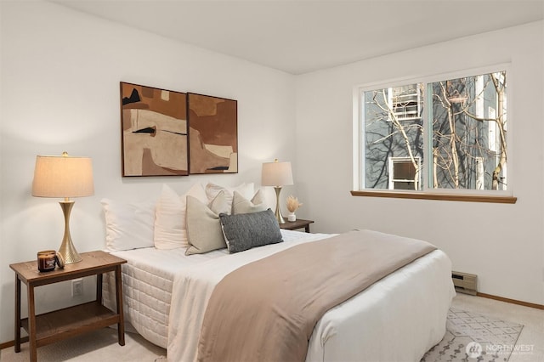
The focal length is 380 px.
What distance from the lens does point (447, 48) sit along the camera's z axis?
12.5ft

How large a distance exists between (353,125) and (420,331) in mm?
2802

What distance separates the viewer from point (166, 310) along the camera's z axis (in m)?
2.42

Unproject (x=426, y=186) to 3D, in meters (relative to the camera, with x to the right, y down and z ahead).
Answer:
(1.67, 0.06, 4.10)

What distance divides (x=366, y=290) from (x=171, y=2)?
2.46 metres

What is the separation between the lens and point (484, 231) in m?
3.63

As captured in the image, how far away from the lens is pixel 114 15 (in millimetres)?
3055

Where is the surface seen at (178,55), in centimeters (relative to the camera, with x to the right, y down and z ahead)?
(-90, -122, 366)

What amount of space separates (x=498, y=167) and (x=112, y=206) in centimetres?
356

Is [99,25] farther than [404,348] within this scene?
Yes

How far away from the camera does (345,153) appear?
463 centimetres

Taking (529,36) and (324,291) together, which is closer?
(324,291)

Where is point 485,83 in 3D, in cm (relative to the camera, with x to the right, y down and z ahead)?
(211, -96, 372)

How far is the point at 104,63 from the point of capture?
311 cm

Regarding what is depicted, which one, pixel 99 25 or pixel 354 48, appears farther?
pixel 354 48

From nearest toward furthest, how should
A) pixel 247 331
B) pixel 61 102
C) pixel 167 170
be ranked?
pixel 247 331, pixel 61 102, pixel 167 170

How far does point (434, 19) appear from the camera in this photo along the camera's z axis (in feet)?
10.7

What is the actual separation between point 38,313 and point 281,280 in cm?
199

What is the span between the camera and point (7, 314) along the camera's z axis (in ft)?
8.71

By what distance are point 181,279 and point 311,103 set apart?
10.7ft

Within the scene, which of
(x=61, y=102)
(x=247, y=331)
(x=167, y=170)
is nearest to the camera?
(x=247, y=331)

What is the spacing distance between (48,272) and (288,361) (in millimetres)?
1640

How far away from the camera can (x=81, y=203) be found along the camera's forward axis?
9.73ft
